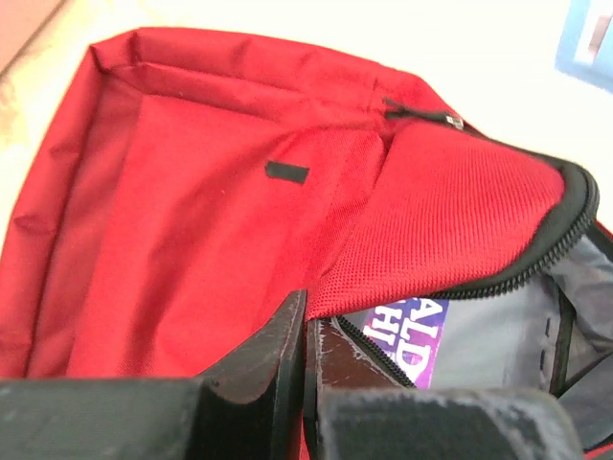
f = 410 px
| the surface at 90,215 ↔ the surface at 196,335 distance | 11.0 centimetres |
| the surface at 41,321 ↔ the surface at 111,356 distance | 5.1 centimetres |
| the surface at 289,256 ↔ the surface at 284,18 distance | 21.5 centimetres |
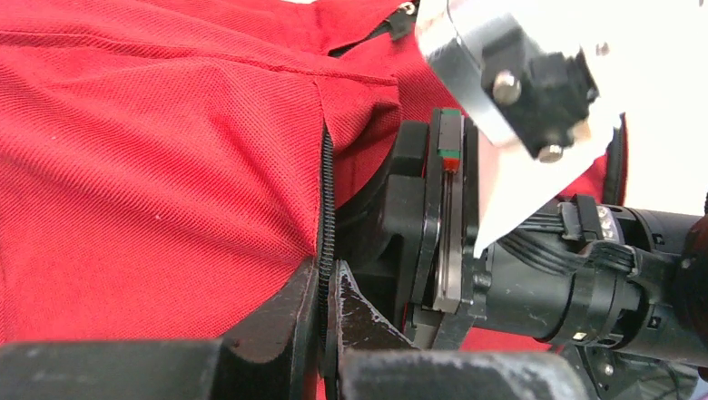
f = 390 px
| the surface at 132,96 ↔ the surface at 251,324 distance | 11.2 centimetres |
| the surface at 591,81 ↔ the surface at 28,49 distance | 19.7 centimetres |
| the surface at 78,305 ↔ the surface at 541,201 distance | 17.4 centimetres |
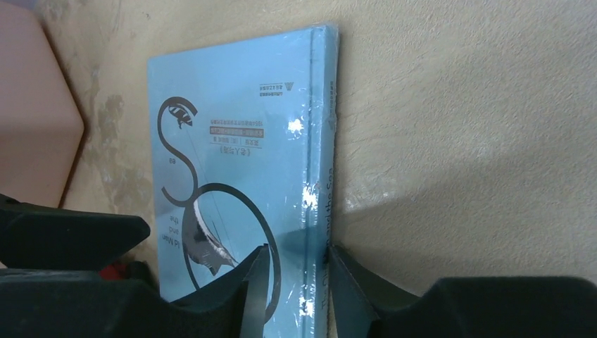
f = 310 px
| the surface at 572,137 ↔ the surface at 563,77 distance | 1.9 centimetres |
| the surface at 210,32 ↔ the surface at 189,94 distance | 4.2 centimetres |
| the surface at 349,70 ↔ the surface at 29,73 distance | 33.8 centimetres |
